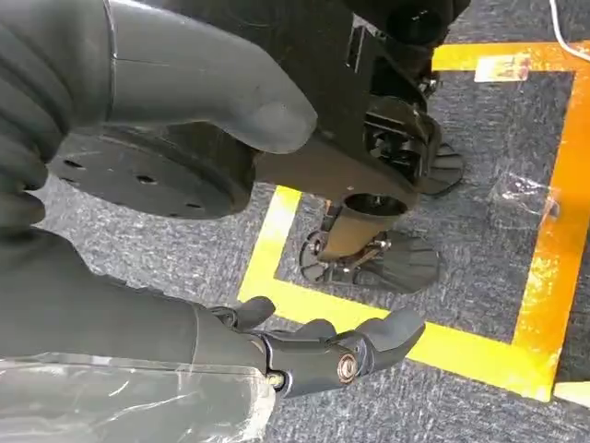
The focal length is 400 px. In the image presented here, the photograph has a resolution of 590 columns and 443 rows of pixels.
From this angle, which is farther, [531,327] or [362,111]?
[531,327]

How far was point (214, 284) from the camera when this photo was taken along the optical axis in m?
0.823

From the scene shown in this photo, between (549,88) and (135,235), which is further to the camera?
(135,235)

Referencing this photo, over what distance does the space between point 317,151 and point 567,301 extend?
20.11 inches

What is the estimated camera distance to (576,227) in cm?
56.6

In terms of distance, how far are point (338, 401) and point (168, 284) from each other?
1.457 ft

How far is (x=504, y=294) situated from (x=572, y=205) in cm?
17.2

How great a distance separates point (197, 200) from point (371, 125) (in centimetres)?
12.8

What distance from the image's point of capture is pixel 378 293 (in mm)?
668

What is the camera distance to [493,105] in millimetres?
686

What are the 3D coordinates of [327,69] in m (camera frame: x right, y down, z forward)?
(0.019, -0.085, 0.223)

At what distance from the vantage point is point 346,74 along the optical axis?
0.764 ft

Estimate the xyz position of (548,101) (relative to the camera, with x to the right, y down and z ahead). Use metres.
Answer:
(0.427, -0.203, 0.647)

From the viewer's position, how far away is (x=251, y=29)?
0.190 m

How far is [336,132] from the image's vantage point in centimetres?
22.4

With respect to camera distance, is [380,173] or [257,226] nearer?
[380,173]

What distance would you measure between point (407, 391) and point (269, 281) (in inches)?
12.41

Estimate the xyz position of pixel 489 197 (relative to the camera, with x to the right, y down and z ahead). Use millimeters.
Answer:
(320, -40, 637)

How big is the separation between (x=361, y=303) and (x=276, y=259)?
0.194 meters

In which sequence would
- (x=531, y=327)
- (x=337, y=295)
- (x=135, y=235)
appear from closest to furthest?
(x=531, y=327), (x=337, y=295), (x=135, y=235)

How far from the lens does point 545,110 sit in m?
0.643

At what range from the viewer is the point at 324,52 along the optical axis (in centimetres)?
22.2

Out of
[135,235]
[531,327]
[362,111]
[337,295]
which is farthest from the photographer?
[135,235]
